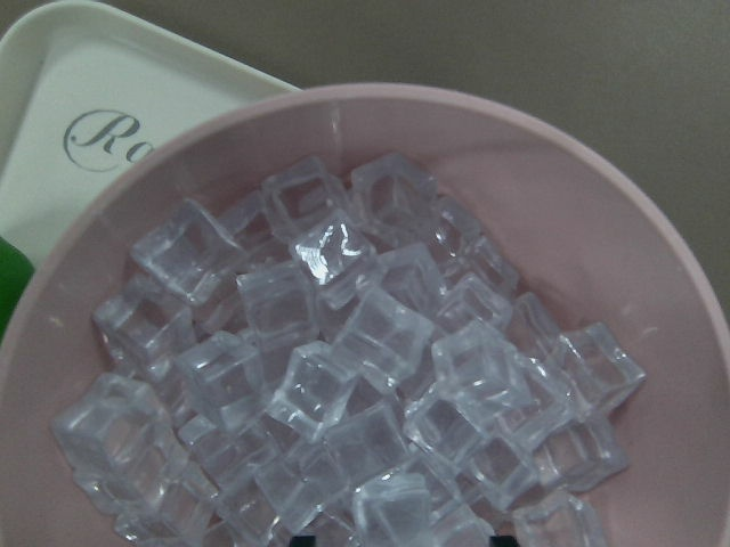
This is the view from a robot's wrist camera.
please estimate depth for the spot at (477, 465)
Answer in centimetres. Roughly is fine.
18 centimetres

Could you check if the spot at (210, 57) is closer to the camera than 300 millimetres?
yes

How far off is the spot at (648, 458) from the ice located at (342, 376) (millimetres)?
104 millimetres

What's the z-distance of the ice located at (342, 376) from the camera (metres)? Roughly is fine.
0.17 metres

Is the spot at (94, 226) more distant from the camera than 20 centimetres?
no

